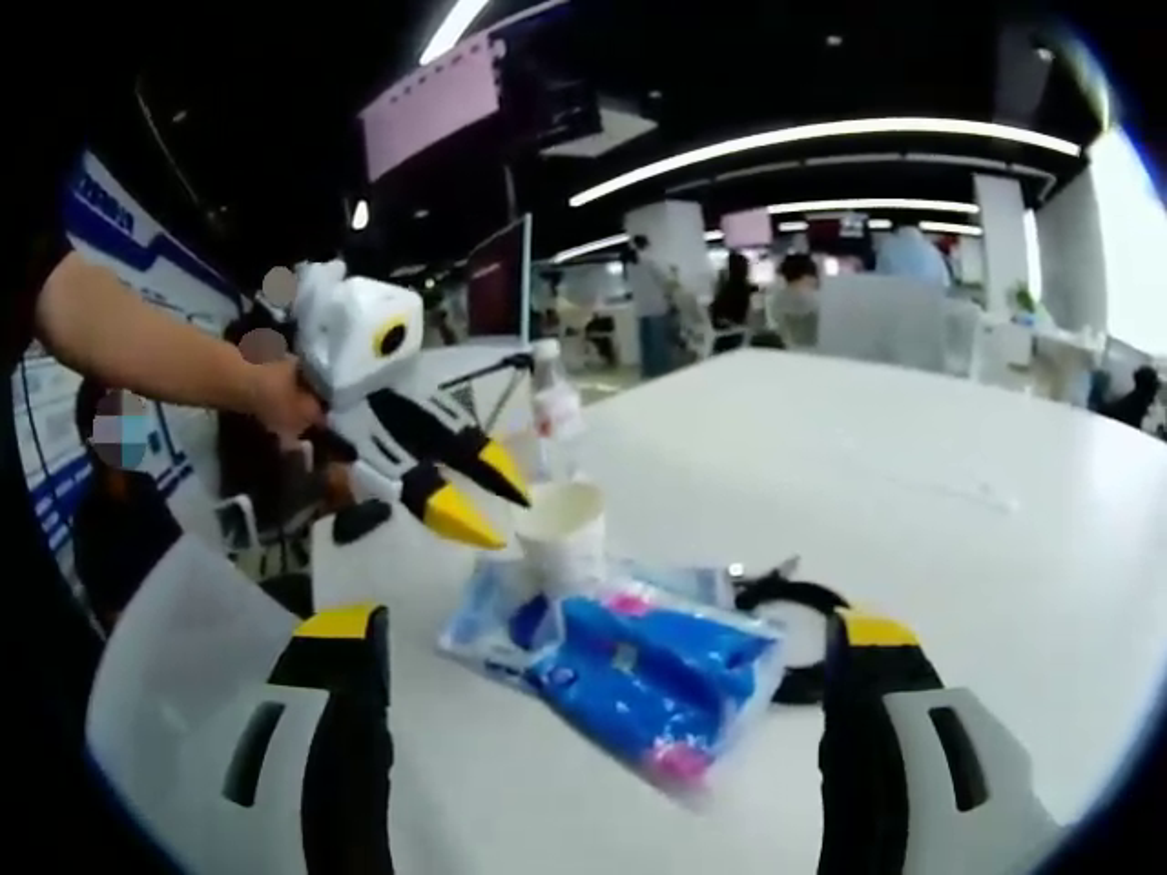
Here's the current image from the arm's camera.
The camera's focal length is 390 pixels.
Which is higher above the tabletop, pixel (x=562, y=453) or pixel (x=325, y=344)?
pixel (x=325, y=344)
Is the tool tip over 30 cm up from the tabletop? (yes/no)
no
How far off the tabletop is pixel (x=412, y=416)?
17.4 cm
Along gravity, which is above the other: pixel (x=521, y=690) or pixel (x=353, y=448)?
pixel (x=353, y=448)
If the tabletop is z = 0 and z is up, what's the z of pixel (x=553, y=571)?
5.7 cm
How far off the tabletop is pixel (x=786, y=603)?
0.0 cm
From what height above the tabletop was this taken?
22.7 cm
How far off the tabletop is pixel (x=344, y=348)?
23.0 cm
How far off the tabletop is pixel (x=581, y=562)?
6.0 cm
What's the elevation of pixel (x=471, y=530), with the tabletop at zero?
11.3 cm
